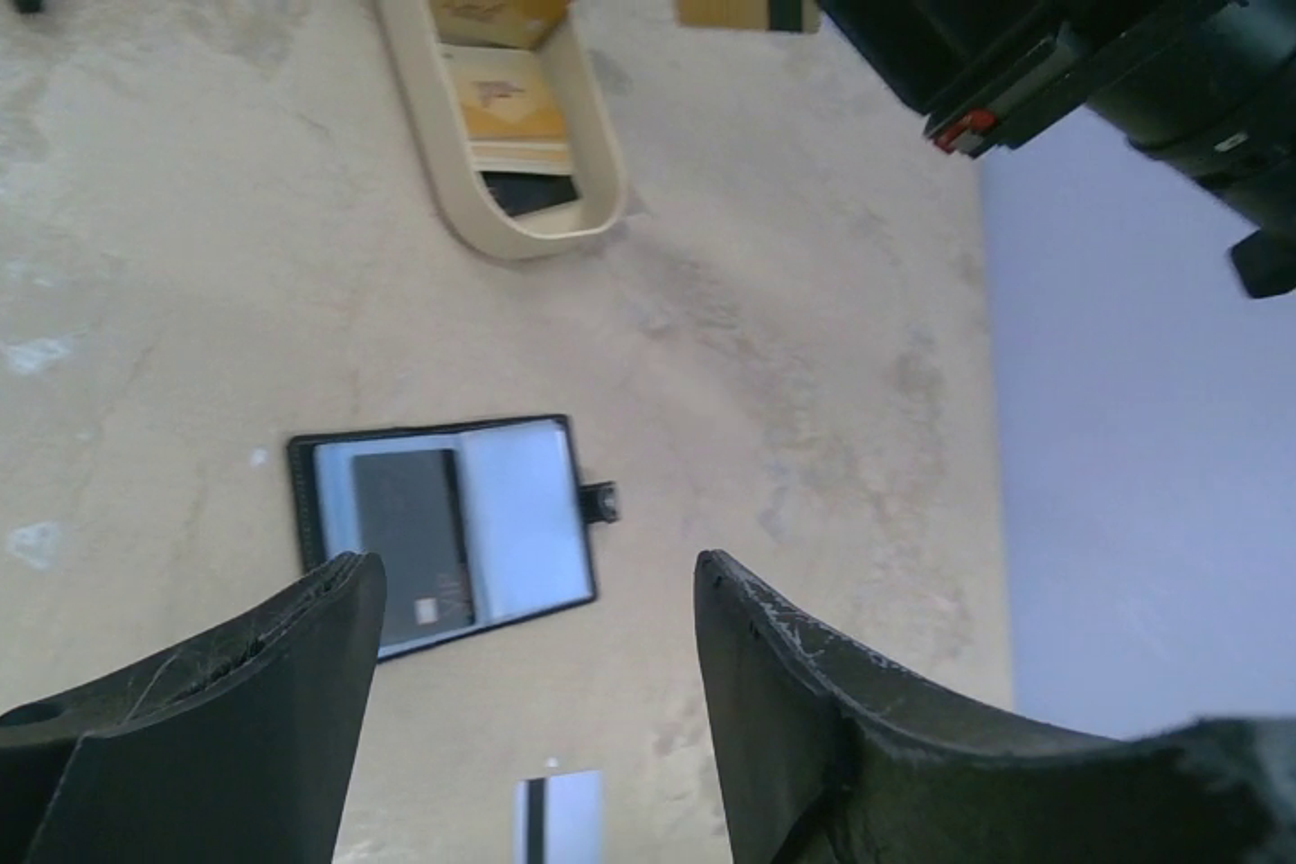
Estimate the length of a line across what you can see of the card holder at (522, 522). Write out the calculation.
Actual span ≈ 9.9 cm
Opposite edges: (447, 426), (465, 634)
Apparent span = √((465 − 447)² + (634 − 426)²) = 209 px
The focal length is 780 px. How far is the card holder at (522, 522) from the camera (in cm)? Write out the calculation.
Depth = focal length × actual span / apparent span = 780 × 9.9 / 209 = 36.9 cm
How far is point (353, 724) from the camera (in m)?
0.127
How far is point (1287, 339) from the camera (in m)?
0.625
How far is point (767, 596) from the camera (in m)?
0.115
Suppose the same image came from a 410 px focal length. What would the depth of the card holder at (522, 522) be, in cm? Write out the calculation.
Depth = focal length × actual span / apparent span = 410 × 9.9 / 209 = 19.4 cm
